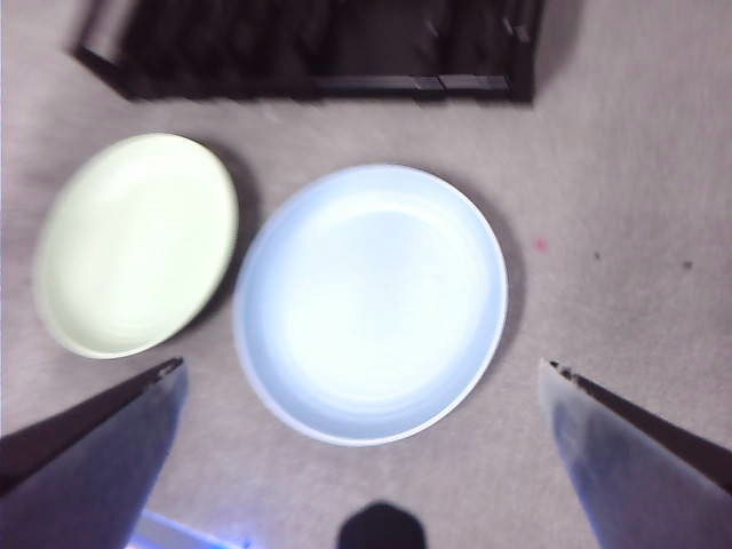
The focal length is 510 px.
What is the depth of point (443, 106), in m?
0.413
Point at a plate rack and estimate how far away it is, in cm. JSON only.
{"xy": [315, 47], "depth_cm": 44.9}
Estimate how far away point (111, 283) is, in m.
0.463
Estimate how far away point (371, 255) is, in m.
0.394
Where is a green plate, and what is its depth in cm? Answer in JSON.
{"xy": [135, 243], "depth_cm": 46.7}
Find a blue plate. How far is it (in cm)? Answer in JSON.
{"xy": [368, 300], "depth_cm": 38.4}
